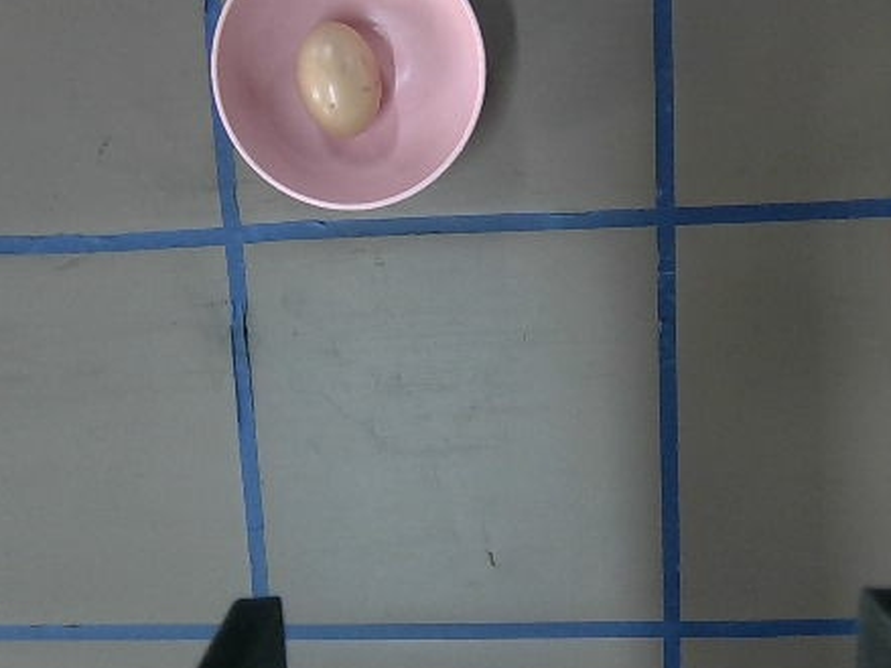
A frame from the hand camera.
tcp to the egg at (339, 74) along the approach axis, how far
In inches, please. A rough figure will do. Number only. 13
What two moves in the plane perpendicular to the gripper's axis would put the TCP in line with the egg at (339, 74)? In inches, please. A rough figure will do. left by 3; up by 5
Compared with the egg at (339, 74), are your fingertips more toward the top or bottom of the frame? bottom
